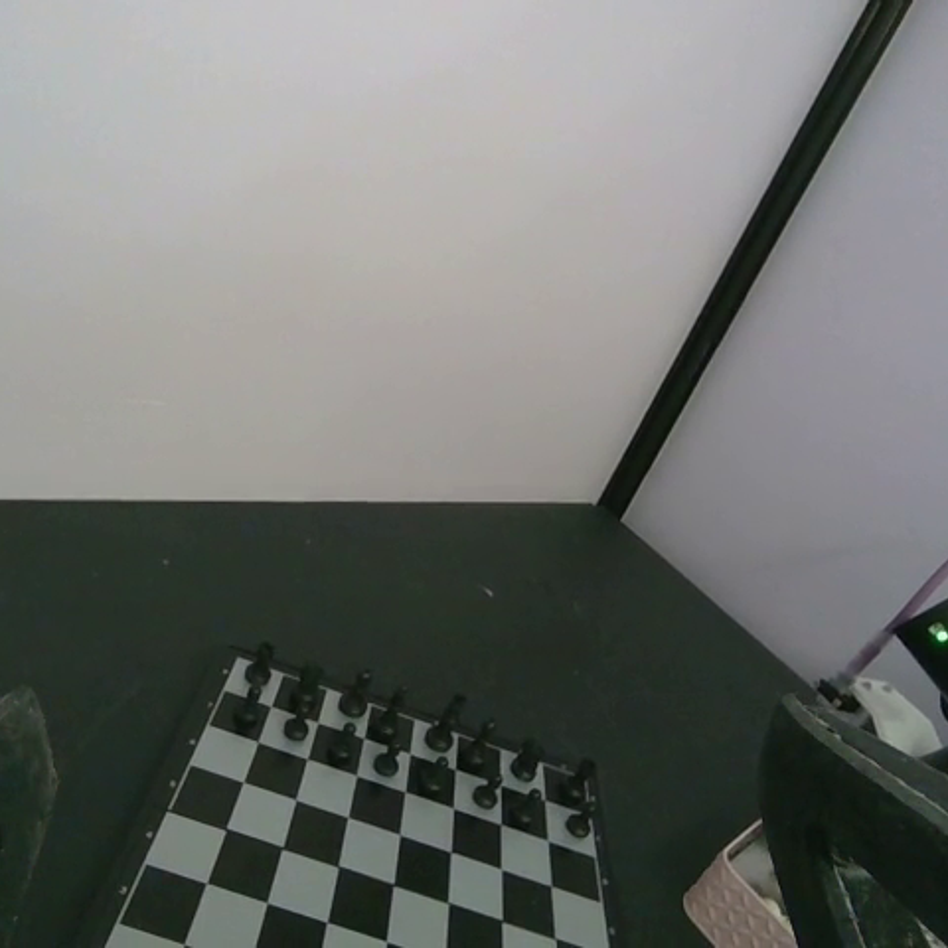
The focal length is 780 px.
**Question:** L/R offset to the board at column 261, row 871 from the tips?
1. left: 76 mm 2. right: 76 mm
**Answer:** 1

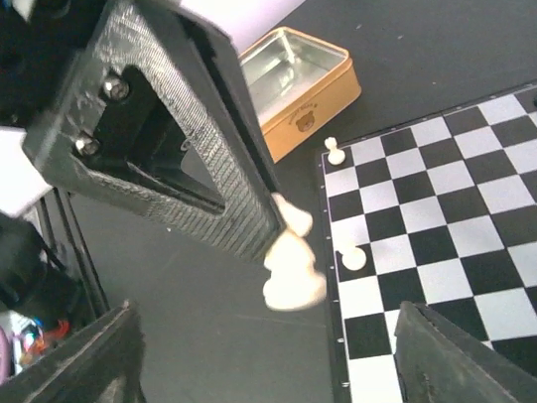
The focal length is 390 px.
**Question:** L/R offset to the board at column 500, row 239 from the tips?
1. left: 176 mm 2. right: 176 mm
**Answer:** 2

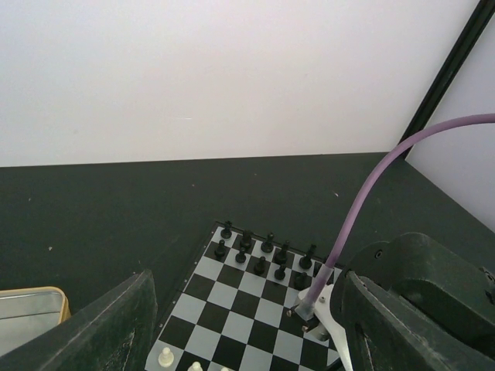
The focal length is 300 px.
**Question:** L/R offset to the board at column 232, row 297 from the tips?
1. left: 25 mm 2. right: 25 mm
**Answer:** 1

